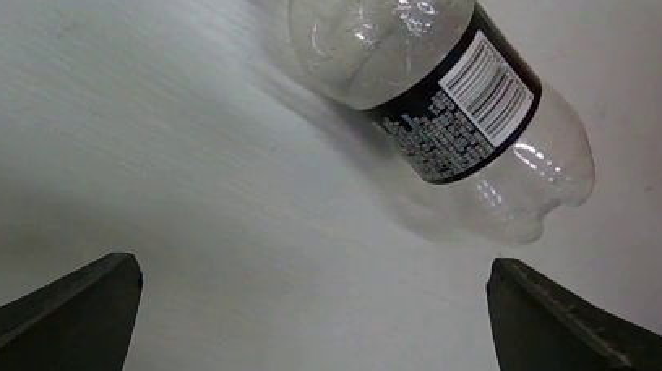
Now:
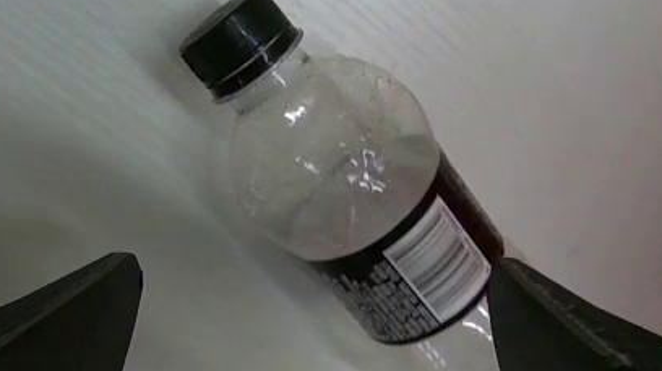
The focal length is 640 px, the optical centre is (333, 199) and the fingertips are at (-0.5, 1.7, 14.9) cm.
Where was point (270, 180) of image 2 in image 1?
[328, 33]
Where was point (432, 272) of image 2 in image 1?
[483, 99]
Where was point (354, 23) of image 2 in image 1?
out of view
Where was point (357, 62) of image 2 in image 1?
out of view
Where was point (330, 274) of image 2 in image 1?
[391, 117]
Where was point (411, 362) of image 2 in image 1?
[472, 194]
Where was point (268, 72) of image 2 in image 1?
out of view
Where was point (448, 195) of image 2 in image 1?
[489, 33]
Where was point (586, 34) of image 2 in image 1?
out of view
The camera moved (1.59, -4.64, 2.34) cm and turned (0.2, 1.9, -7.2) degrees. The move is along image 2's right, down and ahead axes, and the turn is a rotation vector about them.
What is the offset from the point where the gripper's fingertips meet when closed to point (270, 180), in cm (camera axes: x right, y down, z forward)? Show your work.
Same point in image 1: (328, 33)
Lens distortion: small
Corrected for the turn = (328, 33) rotated by (-0.2, -1.9, 7.2) degrees = (328, 35)
Shift in y = 35 - 180 = -145 px
Pixels from centre = 35 - 199 = -164 px
Depth = (focal length * move down - pixels from centre * move ahead) / shift = (640 * (-4.64) - (-164) * 2.34) / (-145) = (-2969.6 - (-383.76)) / (-145) = -2585.84 / (-145) = 17.8 cm
Right of the camera = (x - centre x) * depth / focal length = (270 - 333) * 17.8 / 640 = -1.8 cm
Down from the camera = (y - centre y) * depth / focal length = (180 - 199) * 17.8 / 640 = -0.5 cm
Offset = (right, down, depth) - fingertips = (-1.8, -0.5, 17.8) - (-0.5, 1.7, 14.9) = (-1.3, -2.2, 2.9) cm
Between the fingers? no
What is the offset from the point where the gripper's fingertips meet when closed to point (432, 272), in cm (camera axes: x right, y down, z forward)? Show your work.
Same point in image 1: (483, 99)
Lens distortion: small
Corrected for the turn = (483, 99) rotated by (-0.2, -1.9, 7.2) degrees = (472, 120)
Shift in y = 120 - 272 = -152 px
Pixels from centre = 120 - 199 = -79 px
Depth = (focal length * move down - pixels from centre * move ahead) / shift = (640 * (-4.64) - (-79) * 2.34) / (-152) = (-2969.6 - (-184.86)) / (-152) = -2784.74 / (-152) = 18.3 cm
Right of the camera = (x - centre x) * depth / focal length = (432 - 333) * 18.3 / 640 = 2.8 cm
Down from the camera = (y - centre y) * depth / focal length = (272 - 199) * 18.3 / 640 = 2.1 cm
Offset = (right, down, depth) - fingertips = (2.8, 2.1, 18.3) - (-0.5, 1.7, 14.9) = (3.3, 0.4, 3.4) cm
Between the fingers? no
